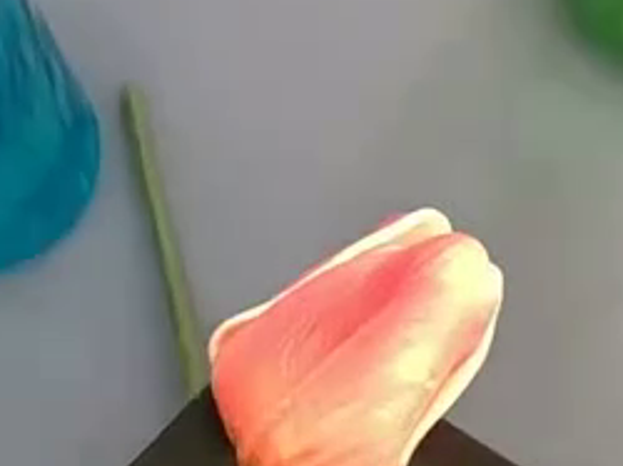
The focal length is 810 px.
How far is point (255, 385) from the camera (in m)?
0.091
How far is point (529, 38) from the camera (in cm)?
20.8
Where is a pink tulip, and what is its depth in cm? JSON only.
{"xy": [352, 427], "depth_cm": 8.6}
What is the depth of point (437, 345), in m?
0.089
